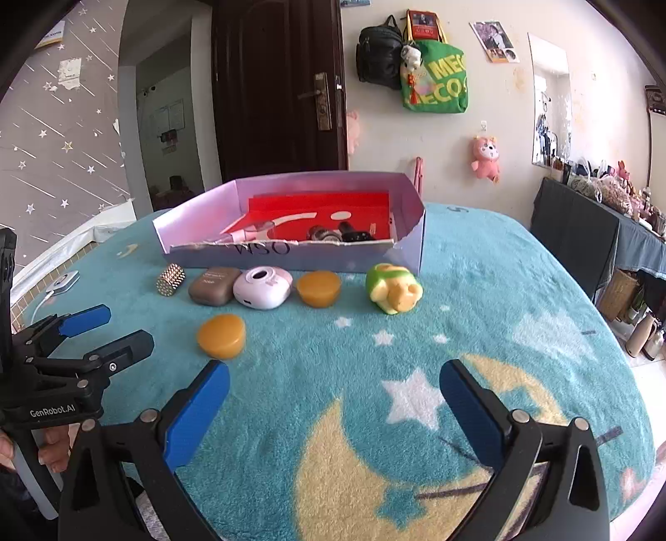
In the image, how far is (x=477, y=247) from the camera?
0.29 metres

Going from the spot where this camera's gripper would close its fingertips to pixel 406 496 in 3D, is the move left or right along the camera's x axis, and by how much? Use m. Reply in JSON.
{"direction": "right", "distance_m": 0.033}

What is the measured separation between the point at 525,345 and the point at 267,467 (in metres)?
0.19

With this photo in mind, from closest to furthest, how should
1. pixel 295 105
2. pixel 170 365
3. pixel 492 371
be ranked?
1. pixel 492 371
2. pixel 170 365
3. pixel 295 105

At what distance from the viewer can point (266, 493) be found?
0.296 feet

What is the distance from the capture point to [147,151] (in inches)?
131.09

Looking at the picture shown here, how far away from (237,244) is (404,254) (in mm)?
160

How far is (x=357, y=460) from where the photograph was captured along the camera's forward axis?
106 mm

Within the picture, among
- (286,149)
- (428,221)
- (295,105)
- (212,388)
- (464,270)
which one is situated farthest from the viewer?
(286,149)

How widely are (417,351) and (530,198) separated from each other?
1.52m

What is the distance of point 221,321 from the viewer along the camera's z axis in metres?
0.17

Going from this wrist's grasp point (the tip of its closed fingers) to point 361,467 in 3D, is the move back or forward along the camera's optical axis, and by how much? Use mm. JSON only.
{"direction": "back", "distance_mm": 27}

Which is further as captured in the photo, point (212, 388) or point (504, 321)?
point (504, 321)

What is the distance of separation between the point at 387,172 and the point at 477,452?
402 mm

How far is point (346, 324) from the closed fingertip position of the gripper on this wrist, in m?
0.06

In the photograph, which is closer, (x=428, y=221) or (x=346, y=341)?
(x=346, y=341)

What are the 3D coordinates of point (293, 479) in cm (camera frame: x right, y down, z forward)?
(-2.0, 9.3, 9.8)

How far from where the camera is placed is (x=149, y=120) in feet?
9.72

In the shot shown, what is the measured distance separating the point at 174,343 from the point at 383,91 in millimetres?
1352

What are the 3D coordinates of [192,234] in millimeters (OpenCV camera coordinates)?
(-209, -80, 329)

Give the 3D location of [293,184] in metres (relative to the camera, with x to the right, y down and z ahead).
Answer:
(-0.070, -0.181, 0.414)

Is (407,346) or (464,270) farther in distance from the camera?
(464,270)

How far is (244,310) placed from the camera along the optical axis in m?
0.21

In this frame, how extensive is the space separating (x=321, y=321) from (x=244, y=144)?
129.6cm

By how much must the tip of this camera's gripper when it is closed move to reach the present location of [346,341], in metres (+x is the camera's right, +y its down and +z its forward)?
(0.008, 0.001, 0.048)

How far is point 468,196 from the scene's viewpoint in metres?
1.18

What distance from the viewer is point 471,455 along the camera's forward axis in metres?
0.10
